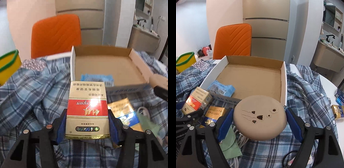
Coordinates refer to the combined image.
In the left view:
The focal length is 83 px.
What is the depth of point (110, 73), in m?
0.234
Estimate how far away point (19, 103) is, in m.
0.129
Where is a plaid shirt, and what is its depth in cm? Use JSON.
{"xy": [23, 96], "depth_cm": 14.4}
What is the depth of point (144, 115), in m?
0.149
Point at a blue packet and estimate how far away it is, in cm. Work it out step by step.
Location: (97, 78)
Endpoints: (80, 79), (113, 81)
Apparent size = √((113 − 80)² + (81 − 79)²) = 33 px
Physical size ≈ 7.6 cm
Depth = focal length × physical size / apparent size = 83 × 7.6 / 33 = 19.1 cm
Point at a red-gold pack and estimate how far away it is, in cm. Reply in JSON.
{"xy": [87, 109], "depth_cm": 10.5}
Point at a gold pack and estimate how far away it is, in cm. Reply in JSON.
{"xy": [123, 111], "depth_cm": 13.7}
